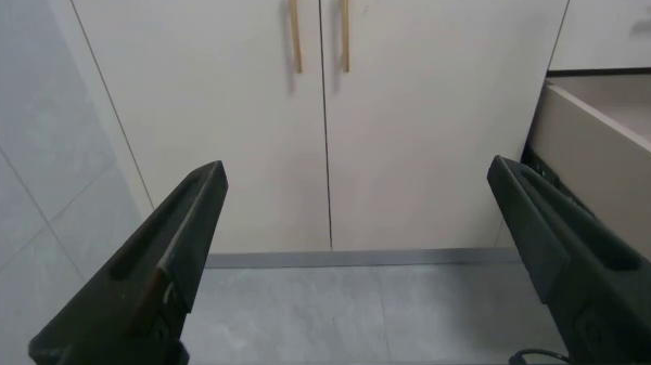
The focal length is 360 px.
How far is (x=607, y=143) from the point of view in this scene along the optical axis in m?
0.517

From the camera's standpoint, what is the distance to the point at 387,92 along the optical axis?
0.655 meters

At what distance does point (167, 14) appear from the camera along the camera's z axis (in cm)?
58.7

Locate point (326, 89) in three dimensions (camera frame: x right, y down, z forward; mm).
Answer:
(2, -171, 653)

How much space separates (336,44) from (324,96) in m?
0.096

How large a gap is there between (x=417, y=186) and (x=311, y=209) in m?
0.243

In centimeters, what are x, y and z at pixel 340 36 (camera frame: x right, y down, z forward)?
(2.5, -24.8, 60.0)

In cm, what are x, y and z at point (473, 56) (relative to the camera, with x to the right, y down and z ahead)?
(26.1, -22.1, 61.5)

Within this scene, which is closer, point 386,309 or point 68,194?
point 68,194

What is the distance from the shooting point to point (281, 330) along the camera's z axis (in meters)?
0.856

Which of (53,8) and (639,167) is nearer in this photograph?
(639,167)

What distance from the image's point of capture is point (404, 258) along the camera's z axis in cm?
96.4

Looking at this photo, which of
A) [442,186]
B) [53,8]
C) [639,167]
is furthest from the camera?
[442,186]

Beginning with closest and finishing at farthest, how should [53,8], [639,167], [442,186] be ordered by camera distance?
[639,167] < [53,8] < [442,186]

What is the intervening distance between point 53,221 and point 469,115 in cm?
75.4

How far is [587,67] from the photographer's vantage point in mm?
620

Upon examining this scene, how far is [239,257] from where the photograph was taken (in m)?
0.962

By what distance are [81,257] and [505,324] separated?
92.4 centimetres

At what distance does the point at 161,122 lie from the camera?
698mm

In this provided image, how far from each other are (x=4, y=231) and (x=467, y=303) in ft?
3.047

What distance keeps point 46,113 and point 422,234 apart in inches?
30.73

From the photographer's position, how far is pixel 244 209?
82.0 cm

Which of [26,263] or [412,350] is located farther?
[412,350]
